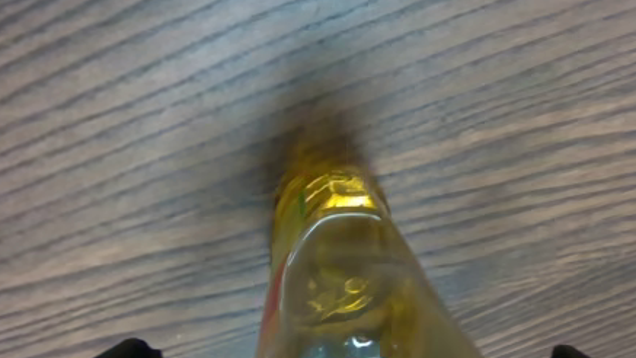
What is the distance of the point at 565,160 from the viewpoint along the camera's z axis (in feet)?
0.603

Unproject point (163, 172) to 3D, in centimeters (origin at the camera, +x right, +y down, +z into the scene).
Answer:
(-5.8, -0.2, 18.2)

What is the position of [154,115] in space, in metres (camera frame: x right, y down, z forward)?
(-0.059, -0.023, 0.178)

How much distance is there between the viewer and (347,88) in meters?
0.177

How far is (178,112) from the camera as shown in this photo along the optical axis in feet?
0.584

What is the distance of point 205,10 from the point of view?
171 mm

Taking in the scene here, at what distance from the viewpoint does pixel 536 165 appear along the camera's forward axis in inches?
7.24

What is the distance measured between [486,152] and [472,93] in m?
0.024

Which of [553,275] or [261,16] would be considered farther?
[553,275]

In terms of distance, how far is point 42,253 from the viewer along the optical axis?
189mm

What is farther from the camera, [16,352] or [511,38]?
[16,352]

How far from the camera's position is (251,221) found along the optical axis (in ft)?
0.613

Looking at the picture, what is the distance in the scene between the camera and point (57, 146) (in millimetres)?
180

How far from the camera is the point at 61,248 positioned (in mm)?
188

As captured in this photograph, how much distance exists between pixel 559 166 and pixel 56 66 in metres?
0.193

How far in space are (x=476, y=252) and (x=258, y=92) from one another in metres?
0.108

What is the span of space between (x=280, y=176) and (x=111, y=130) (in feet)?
0.209

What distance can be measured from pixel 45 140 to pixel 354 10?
0.122 m

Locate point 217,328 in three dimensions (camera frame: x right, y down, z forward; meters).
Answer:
(-0.041, 0.062, 0.196)

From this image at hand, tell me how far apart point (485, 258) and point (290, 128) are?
0.096 meters
